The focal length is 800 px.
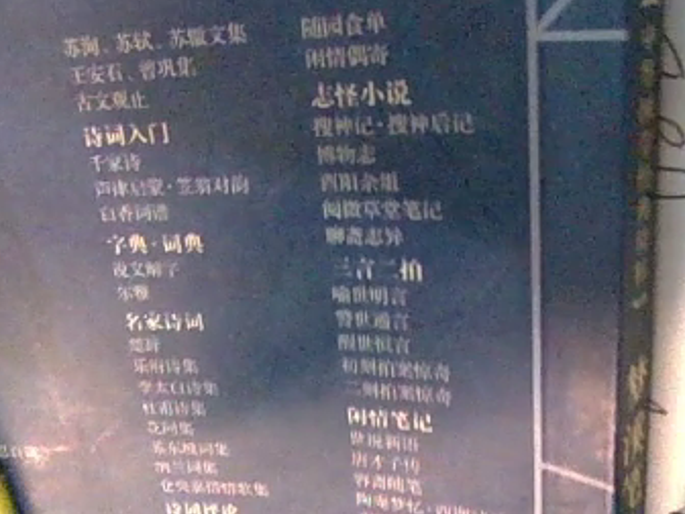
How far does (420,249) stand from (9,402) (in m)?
0.064

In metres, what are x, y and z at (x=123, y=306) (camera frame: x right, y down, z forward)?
(-0.027, 0.006, 0.097)

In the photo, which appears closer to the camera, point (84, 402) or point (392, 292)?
point (392, 292)

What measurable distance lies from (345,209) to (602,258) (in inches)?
1.02

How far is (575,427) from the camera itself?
0.083 meters

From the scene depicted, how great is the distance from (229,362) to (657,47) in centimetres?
5.8

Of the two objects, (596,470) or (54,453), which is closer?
(596,470)

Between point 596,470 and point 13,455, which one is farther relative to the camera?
point 13,455

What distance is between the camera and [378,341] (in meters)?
0.087

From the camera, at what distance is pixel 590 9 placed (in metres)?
0.067

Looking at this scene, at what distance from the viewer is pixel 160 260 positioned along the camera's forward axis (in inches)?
3.65

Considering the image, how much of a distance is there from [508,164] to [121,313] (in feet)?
0.167

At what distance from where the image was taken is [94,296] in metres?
0.098

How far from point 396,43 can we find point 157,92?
27 millimetres

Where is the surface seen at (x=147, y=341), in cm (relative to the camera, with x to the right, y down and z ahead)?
(-2.4, 1.0, 9.8)

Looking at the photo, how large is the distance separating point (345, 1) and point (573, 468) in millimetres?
54

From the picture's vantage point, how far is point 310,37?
0.250 ft

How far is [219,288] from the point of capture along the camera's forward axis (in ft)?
0.301

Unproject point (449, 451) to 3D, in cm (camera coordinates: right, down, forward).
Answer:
(1.2, 2.2, 9.0)

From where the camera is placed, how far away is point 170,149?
0.086 metres

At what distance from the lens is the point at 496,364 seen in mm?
83
